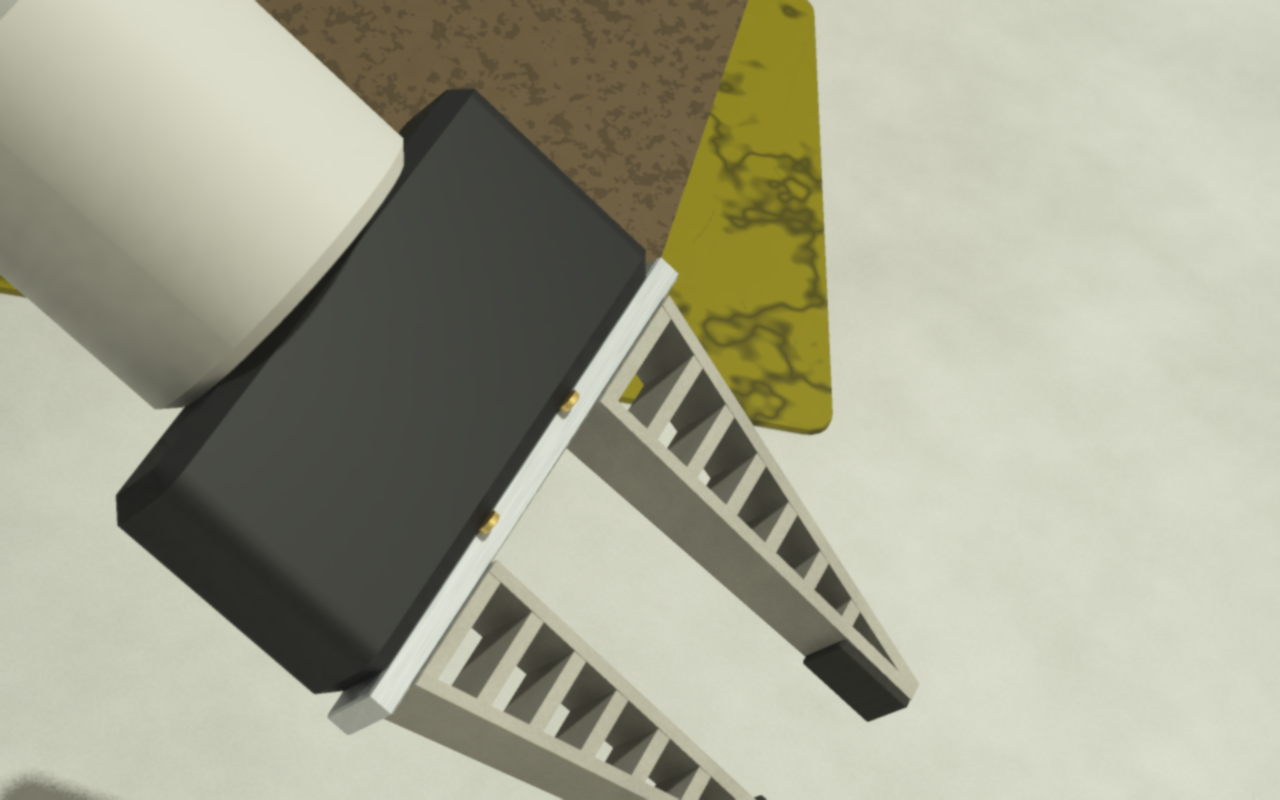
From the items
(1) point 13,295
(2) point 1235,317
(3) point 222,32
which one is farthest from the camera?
(2) point 1235,317

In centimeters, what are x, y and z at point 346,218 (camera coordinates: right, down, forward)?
(-5.3, -3.3, 50.4)

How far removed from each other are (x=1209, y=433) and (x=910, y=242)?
4.41 inches

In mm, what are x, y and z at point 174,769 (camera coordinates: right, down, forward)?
(-115, 91, 690)

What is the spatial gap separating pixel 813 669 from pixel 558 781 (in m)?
0.073

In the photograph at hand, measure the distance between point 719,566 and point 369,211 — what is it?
116mm

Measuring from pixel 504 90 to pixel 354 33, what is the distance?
43 millimetres

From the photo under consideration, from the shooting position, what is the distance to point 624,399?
0.812 m

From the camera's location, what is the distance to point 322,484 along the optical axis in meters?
0.508

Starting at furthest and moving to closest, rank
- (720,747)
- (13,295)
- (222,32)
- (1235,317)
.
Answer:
(1235,317)
(13,295)
(720,747)
(222,32)

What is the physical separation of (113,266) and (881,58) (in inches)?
19.59

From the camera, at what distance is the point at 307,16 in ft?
2.430

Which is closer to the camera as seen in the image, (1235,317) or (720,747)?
(720,747)

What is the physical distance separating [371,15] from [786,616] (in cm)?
24.0

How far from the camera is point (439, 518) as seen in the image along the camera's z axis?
52.0 centimetres

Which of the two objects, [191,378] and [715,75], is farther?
[715,75]

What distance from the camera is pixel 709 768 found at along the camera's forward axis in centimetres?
54.2

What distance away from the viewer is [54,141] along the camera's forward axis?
0.489m

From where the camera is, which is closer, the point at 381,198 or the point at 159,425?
the point at 381,198

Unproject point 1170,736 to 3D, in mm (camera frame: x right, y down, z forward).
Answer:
(148, 94, 775)

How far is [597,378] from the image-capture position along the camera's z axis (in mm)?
558

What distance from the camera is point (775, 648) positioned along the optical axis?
0.763 meters

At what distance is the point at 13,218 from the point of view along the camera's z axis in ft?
1.634
